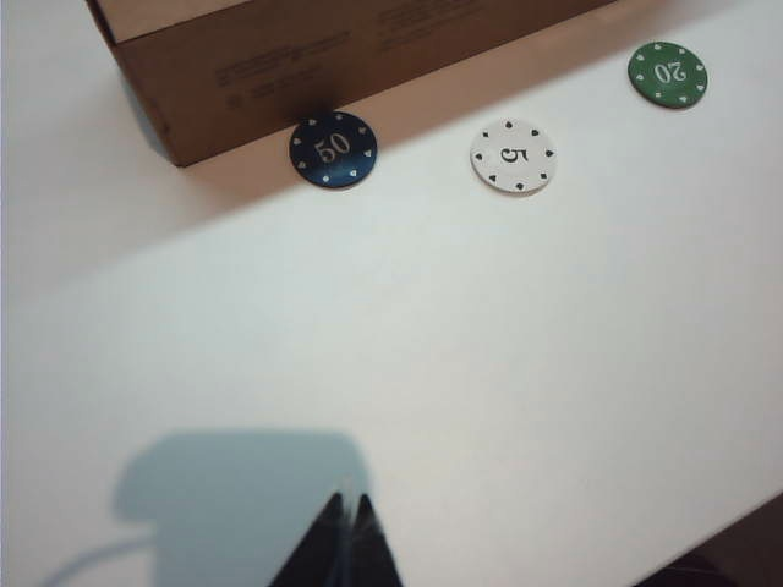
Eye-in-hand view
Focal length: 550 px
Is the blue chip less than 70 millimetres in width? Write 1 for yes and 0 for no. 1
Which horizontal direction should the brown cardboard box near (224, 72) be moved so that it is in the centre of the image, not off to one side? right
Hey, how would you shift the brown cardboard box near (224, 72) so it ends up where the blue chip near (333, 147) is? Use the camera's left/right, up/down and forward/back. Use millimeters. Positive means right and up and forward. (35, -16, 39)
